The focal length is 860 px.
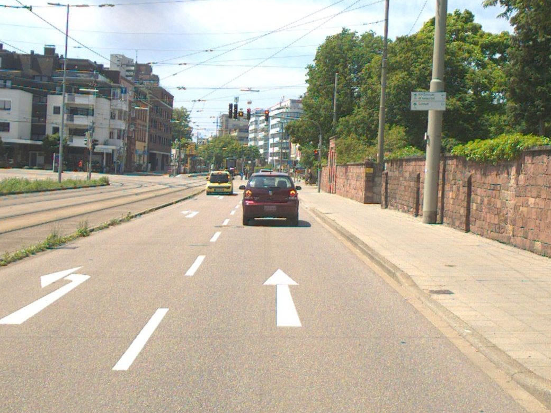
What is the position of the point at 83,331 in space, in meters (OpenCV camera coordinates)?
(-1.82, 1.13, 8.24)

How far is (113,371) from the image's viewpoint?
21.8 feet

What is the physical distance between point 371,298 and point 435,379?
396 cm

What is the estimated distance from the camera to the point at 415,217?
25.9 meters

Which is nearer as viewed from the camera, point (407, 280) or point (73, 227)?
point (407, 280)

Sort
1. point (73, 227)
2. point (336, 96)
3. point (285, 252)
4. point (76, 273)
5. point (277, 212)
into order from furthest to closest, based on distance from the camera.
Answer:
point (336, 96) → point (277, 212) → point (73, 227) → point (285, 252) → point (76, 273)

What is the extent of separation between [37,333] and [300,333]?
2.47m

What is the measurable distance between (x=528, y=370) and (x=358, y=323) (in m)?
2.44

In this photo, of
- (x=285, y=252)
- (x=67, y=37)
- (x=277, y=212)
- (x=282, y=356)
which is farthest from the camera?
(x=67, y=37)

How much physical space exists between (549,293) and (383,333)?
3231 millimetres

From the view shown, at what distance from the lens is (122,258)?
48.8 feet

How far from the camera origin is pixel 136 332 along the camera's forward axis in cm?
821

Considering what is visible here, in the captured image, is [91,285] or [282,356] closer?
[282,356]

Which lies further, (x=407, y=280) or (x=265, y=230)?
(x=265, y=230)

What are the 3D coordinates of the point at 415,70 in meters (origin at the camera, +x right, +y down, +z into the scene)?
(10.27, -9.48, 62.17)

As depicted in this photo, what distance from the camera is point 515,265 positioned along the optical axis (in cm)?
1345

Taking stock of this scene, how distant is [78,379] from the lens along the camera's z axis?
252 inches

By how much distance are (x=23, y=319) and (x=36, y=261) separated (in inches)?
214

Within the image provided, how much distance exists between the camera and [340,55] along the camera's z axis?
78.0m

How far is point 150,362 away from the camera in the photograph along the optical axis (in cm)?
699

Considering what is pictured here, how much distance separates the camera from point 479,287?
11.2m

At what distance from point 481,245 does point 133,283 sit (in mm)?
7919

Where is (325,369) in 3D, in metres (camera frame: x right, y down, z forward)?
(0.40, 1.22, 6.77)
